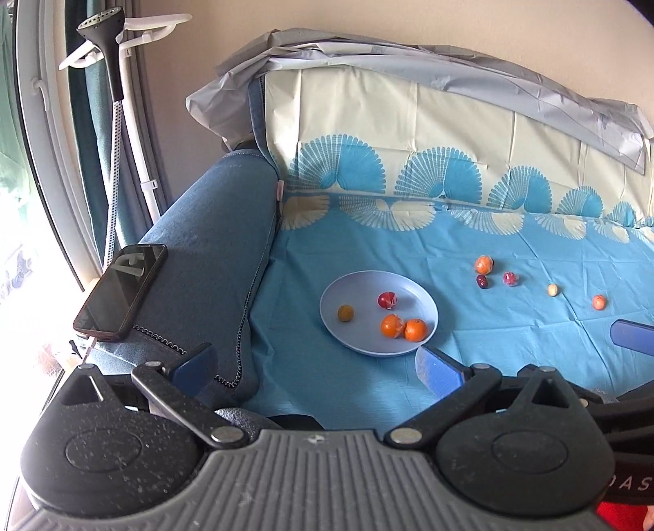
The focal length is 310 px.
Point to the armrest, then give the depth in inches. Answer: (x=213, y=245), 16.8 inches
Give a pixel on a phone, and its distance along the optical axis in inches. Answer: (x=121, y=292), 11.7 inches
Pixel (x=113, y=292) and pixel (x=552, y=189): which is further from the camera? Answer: Pixel (x=552, y=189).
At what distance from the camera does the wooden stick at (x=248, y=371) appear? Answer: Not visible.
